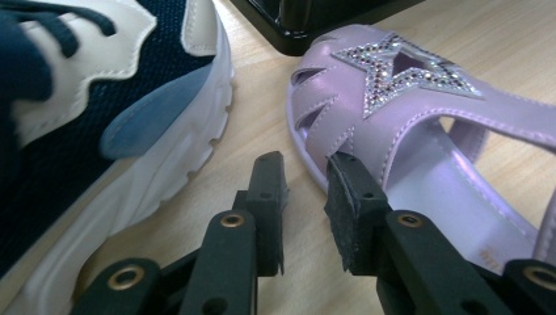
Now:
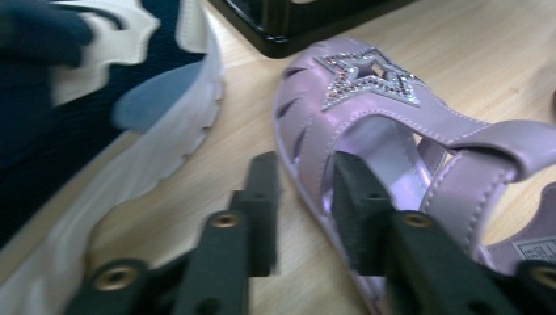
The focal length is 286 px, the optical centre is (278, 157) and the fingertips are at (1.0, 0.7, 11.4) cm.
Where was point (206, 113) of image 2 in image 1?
[214, 123]
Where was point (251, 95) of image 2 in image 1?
[266, 99]
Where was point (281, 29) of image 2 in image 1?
[300, 23]
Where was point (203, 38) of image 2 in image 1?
[211, 37]
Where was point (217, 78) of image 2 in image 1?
[226, 81]
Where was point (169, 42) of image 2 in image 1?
[172, 45]
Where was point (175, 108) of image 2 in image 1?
[178, 123]
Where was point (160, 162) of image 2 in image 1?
[162, 183]
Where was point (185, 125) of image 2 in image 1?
[190, 140]
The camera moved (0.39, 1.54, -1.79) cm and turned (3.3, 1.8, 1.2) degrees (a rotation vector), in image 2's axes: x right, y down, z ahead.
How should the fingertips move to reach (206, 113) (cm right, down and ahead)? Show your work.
Same point in image 1: (214, 123)
Lens distortion: small
Corrected for the turn = (214, 123) rotated by (-3.3, -1.8, -1.2) degrees = (204, 141)
Parallax in y = 141 − 113 = 28 px
Pixels from centre = 141 − 157 = -16 px
Depth = (focal length × move down − pixels from centre × move ahead) / parallax = (286 × 1.54 − (-16) × (-1.79)) / 28 = (440.44 − 28.64) / 28 = 411.8 / 28 = 14.7 cm
Right of the camera = (x − centre x) × depth / focal length = (206 − 278) × 14.7 / 286 = -3.7 cm
Down from the camera = (y − centre y) × depth / focal length = (113 − 157) × 14.7 / 286 = -2.3 cm
Offset = (right, down, depth) − fingertips = (-3.7, -2.3, 14.7) − (1.0, 0.7, 11.4) = (-4.7, -3.0, 3.3) cm
Would closing now pinch that exact spot? no
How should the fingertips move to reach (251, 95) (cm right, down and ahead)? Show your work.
Same point in image 1: (266, 99)
Lens distortion: small
Corrected for the turn = (266, 99) rotated by (-3.3, -1.8, -1.2) degrees = (256, 116)
Parallax in y = 116 − 95 = 21 px
Pixels from centre = 116 − 157 = -41 px
Depth = (focal length × move down − pixels from centre × move ahead) / parallax = (286 × 1.54 − (-41) × (-1.79)) / 21 = (440.44 − 73.39) / 21 = 367.05 / 21 = 17.5 cm
Right of the camera = (x − centre x) × depth / focal length = (251 − 278) × 17.5 / 286 = -1.7 cm
Down from the camera = (y − centre y) × depth / focal length = (95 − 157) × 17.5 / 286 = -3.8 cm
Offset = (right, down, depth) − fingertips = (-1.7, -3.8, 17.5) − (1.0, 0.7, 11.4) = (-2.7, -4.5, 6.1) cm
Would closing now pinch that exact spot? no
